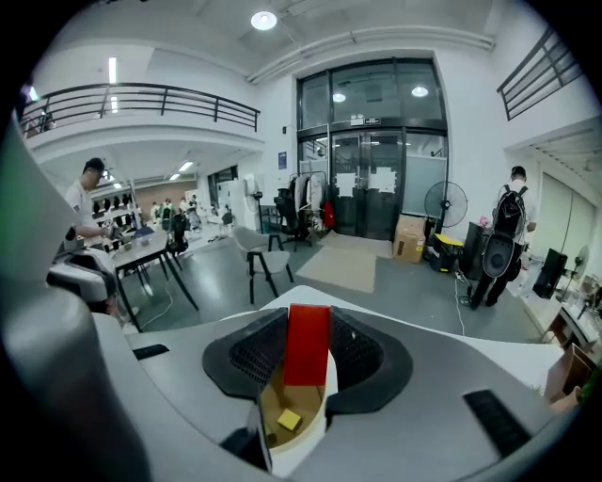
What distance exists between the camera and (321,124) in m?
2.978

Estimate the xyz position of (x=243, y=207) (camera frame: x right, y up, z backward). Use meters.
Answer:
(-1.986, 0.986, -4.015)

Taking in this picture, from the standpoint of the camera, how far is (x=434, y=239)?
185.7 centimetres

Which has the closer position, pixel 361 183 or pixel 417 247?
pixel 417 247

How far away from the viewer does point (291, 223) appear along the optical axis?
98.35 inches

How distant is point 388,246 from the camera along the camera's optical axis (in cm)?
277.2

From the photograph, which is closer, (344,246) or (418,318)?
(418,318)

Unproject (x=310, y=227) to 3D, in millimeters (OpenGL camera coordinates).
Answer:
(45, 285, -3135)

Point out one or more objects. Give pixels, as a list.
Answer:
- railing (142, 98)

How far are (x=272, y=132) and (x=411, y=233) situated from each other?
163.66 inches

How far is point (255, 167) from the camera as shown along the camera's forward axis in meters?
3.953

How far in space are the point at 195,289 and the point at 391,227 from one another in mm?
3712

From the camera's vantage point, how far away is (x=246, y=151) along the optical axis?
3.593 metres

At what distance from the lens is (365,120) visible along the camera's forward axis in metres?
2.376

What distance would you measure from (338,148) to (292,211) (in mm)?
1964

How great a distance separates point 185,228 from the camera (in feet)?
8.900

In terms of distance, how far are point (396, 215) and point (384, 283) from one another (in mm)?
1801

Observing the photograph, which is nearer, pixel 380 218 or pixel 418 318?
pixel 418 318
